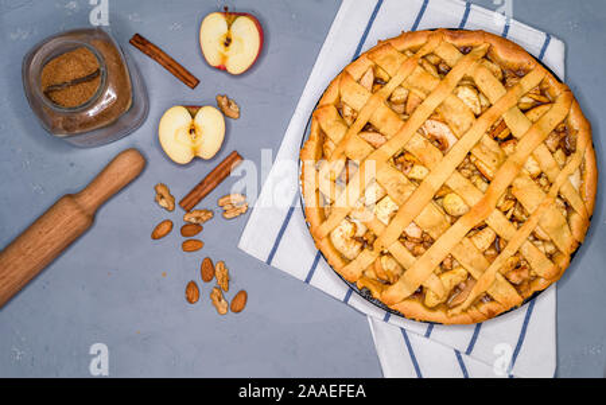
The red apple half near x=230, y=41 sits 67.8 cm from the camera.
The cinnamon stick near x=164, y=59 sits 69.6 cm from the camera.
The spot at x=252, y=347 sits 69.9 cm from the camera.
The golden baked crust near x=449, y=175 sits 59.0 cm from the camera.
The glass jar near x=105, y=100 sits 63.8 cm from the camera.
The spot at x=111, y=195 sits 69.1 cm from the camera.
